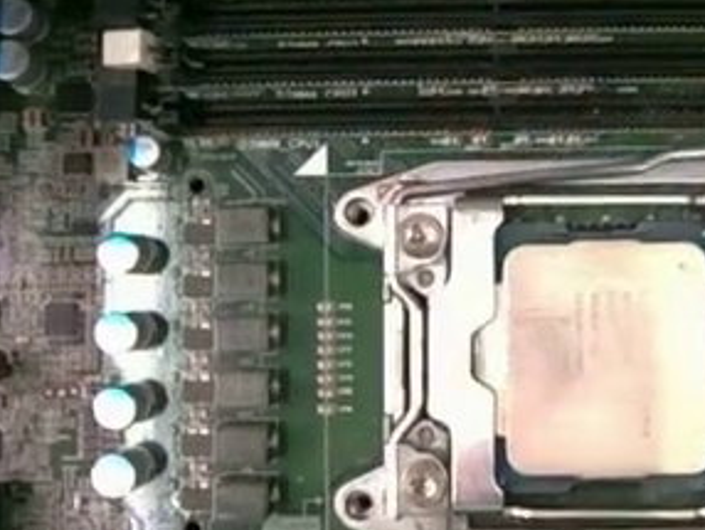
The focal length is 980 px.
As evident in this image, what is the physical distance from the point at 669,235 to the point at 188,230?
9.3cm

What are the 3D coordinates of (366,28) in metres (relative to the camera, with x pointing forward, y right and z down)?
(0.192, 0.003, -0.047)

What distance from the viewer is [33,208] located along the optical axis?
202 mm

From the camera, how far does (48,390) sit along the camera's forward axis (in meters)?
0.200

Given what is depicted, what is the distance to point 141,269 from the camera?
0.638 feet

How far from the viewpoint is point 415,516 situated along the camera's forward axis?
0.187 m

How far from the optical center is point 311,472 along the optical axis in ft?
0.631

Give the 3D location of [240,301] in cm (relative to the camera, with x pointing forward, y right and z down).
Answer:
(18.9, -2.0, 0.7)

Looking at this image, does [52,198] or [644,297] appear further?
[52,198]

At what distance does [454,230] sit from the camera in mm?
184

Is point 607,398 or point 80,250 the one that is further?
point 80,250

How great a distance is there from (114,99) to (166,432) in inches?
2.53

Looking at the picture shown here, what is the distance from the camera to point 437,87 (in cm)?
19.1

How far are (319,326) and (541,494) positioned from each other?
0.173ft

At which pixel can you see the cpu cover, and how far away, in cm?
(440, 353), 18.4 cm

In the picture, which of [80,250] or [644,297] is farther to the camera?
[80,250]

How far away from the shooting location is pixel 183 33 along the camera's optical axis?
0.191 metres

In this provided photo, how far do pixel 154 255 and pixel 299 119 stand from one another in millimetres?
39
